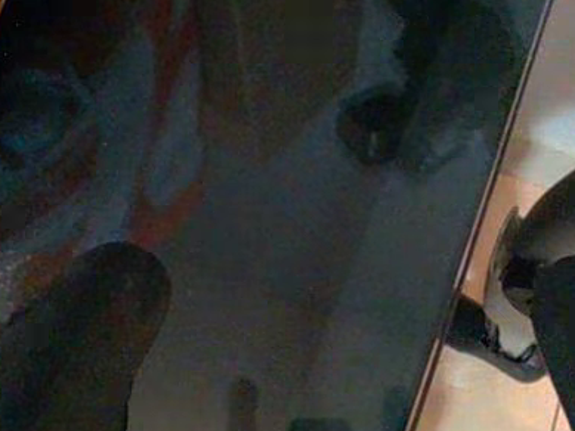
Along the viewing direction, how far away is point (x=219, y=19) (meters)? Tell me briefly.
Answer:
Point (x=219, y=19) is at a depth of 0.262 meters.
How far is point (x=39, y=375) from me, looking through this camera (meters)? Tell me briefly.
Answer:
From the lens, point (x=39, y=375) is about 0.065 meters away.
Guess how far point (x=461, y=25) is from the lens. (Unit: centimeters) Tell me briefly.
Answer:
The estimated depth of point (x=461, y=25) from the camera is 25.9 centimeters.
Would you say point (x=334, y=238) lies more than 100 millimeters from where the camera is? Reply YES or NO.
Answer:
YES
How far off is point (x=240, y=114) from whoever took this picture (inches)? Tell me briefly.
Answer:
Relative to the camera, point (x=240, y=114) sits at a depth of 9.8 inches.
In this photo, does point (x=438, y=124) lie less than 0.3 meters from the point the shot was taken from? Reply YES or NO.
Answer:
YES
